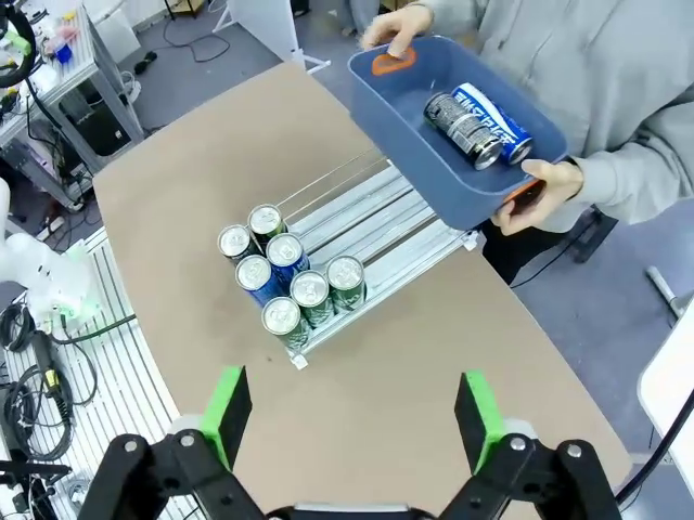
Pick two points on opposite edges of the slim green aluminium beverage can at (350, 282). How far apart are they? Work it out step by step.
Real size: about 4.7 cm
Endpoints: (330, 285), (364, 281)
Size in pixels = sqrt((364 - 330)^2 + (285 - 281)^2) = 34 px
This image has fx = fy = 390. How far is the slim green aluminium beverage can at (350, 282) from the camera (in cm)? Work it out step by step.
Depth = focal length * real size / size in pixels = 390 * 4.7 / 34 = 53.9 cm
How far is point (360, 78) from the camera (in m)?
0.46
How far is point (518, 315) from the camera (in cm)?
63.3
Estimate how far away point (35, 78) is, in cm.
112.6
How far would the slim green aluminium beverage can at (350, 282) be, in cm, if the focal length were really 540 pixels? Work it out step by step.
Depth = focal length * real size / size in pixels = 540 * 4.7 / 34 = 74.6 cm
